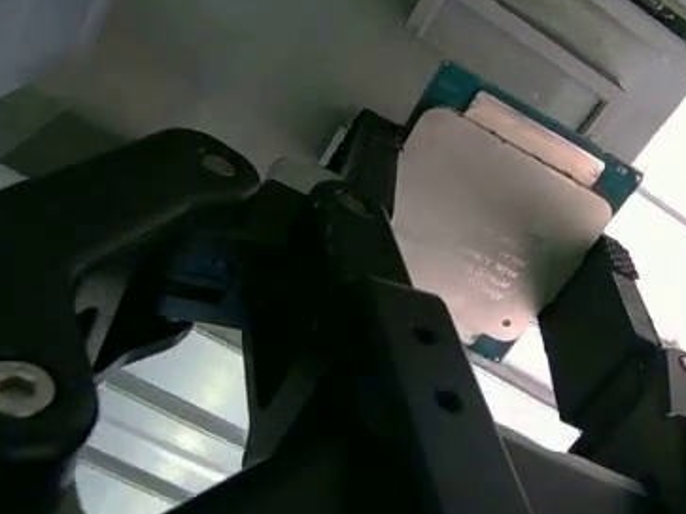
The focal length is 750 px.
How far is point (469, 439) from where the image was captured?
0.08 meters

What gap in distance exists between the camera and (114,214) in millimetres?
94

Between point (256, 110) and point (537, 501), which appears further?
point (256, 110)

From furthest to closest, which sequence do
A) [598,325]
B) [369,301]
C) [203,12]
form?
[203,12]
[598,325]
[369,301]

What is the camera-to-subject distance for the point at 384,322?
87mm

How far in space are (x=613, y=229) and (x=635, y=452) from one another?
128mm

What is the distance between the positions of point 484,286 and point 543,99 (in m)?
0.06

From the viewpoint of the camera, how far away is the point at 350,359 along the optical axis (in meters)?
0.09

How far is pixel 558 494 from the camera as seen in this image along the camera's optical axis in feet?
0.27

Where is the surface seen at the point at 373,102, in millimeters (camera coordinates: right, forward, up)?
(9, 203, 42)

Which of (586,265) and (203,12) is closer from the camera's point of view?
(586,265)

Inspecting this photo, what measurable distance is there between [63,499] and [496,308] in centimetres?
10.2

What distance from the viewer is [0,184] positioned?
184mm

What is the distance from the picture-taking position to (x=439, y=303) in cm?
9.6

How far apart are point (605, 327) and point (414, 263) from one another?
40 mm

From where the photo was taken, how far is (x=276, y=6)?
7.66 inches

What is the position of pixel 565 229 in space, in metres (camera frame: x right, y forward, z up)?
(0.044, 0.143, 0.005)

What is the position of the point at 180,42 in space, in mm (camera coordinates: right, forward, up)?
(-42, 203, 57)

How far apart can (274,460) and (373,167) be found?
0.07m

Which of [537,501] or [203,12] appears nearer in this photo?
[537,501]

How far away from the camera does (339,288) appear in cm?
9.5

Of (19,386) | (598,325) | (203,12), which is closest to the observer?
(19,386)

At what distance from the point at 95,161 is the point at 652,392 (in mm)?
88
